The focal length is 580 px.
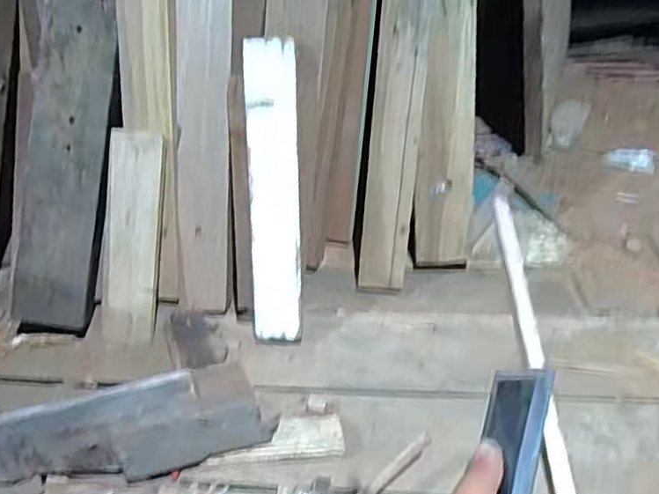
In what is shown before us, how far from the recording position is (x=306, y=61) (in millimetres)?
985

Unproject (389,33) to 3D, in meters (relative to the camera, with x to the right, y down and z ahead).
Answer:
(0.088, -0.353, 1.070)

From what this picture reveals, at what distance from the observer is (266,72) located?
97.7 cm

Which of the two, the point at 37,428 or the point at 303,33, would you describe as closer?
the point at 37,428

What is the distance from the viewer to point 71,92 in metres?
1.008

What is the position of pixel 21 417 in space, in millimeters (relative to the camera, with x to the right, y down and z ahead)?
(-456, 251, 779)

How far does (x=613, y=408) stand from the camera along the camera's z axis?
3.232 ft

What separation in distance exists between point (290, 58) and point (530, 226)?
64.0 cm

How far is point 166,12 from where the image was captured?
1005 millimetres

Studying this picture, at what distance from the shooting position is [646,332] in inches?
43.37

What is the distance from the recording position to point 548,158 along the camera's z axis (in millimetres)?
1499

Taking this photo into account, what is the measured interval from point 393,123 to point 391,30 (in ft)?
0.493

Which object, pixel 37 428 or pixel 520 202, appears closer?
pixel 37 428

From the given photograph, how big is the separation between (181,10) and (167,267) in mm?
443

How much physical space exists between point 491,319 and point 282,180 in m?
0.453

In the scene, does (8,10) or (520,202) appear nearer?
(8,10)

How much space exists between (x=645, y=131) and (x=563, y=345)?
750 mm

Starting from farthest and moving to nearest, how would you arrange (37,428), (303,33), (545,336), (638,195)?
(638,195) → (545,336) → (303,33) → (37,428)

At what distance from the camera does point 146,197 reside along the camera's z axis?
1.056 meters

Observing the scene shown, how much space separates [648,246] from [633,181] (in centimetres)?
21.6

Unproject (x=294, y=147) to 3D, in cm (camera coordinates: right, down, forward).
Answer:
(-6.7, -16.0, 99.8)

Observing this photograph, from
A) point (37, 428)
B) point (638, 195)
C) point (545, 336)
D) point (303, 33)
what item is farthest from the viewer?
point (638, 195)

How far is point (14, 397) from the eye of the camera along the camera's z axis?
96.3cm
